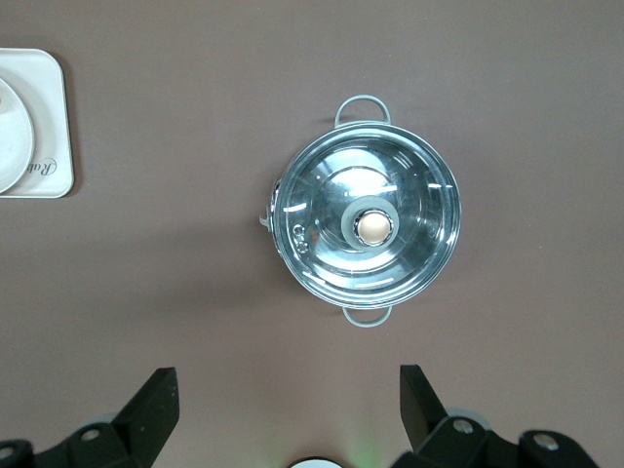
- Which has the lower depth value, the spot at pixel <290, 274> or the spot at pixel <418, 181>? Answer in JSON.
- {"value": "spot at pixel <418, 181>"}
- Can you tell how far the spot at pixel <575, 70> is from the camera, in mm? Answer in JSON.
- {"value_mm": 578}
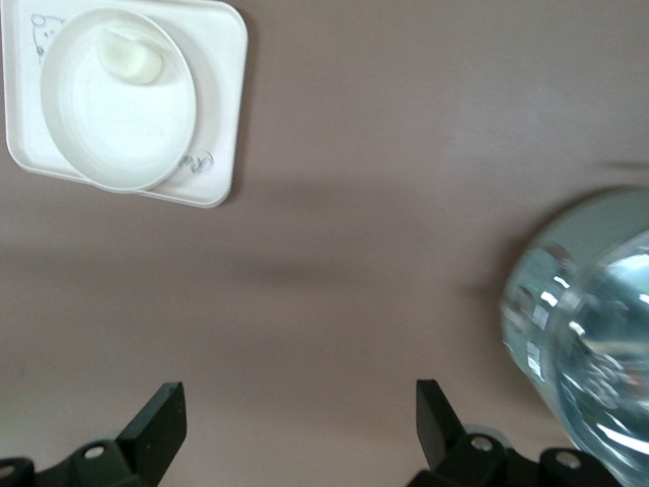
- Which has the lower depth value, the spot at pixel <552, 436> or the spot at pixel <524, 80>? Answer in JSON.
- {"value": "spot at pixel <524, 80>"}
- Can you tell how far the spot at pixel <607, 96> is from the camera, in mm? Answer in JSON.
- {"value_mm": 373}
